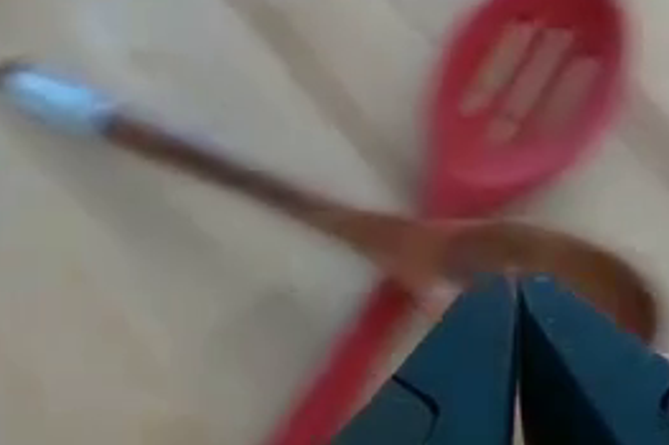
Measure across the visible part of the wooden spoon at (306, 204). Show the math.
Physical span: about 20.0 cm
Edges: (44, 121), (658, 315)
Span in the image = sqrt((658 - 44)^2 + (315 - 121)^2) = 644 px
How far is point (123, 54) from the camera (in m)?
0.275
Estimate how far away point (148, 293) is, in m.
0.251
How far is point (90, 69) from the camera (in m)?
0.273
